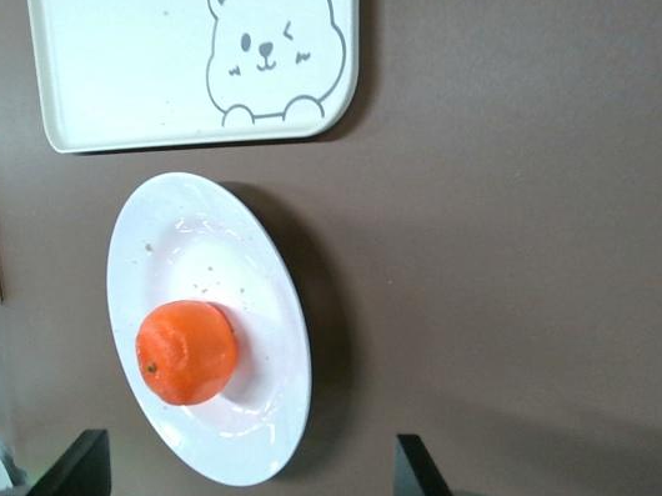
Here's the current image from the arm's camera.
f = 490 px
Query: Because of the plate near <186, 241>, which side of the frame is the risky lane, right or left?
Options: left | right
Result: left
Query: Is the strip of image to the left of the plate near <186, 241> wider than the strip to its right?
Options: no | yes
Result: no
